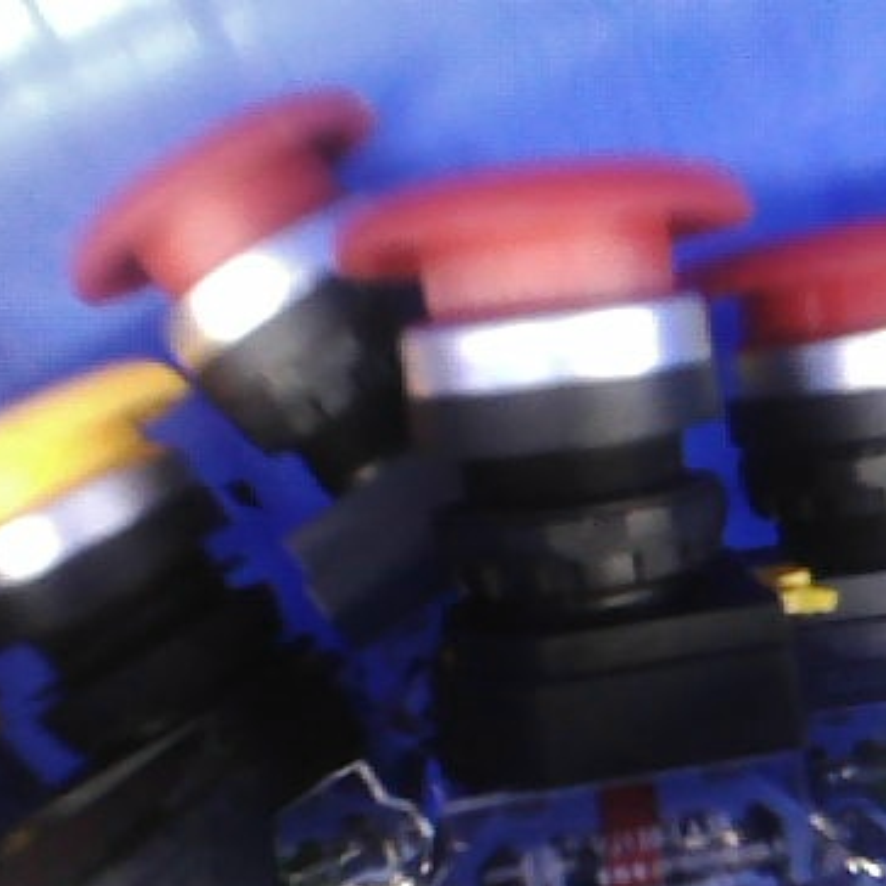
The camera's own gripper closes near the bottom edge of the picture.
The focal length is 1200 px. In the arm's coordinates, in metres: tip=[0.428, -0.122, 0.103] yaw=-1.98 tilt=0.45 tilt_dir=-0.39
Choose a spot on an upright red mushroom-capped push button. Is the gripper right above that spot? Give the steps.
Upright red mushroom-capped push button: pixel (541, 256)
Spot straight below the gripper: (611, 875)
Offset right in the image ≈ -0.008 m
Offset up in the image ≈ 0.054 m
Image right, in the arm's axes = (cos(yaw), sin(yaw)) = (cos(-1.98), sin(-1.98)) = (-0.398, -0.917)
Image up, in the arm's axes = (-sin(yaw), cos(yaw)) = (0.917, -0.398)
Move = offset right × image right + offset up × image up = -0.008 × (-0.398, -0.917) + 0.054 × (0.917, -0.398) = (0.053, -0.014) m
Target = tip + move = (0.428, -0.122) + (0.053, -0.014) = (0.481, -0.136) m
Length of the move = √(0.053² + (-0.014)²) = 0.055 m
Lined up (within 0.02 m)? 0.055 ≥ 0.02, so no
